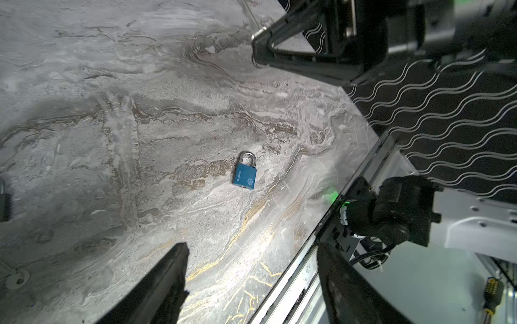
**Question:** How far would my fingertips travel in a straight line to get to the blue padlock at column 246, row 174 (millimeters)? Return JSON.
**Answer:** {"estimate_mm": 219}

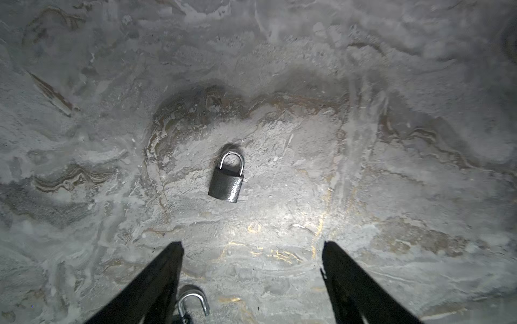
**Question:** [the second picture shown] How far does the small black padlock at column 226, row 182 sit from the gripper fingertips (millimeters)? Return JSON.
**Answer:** {"estimate_mm": 99}

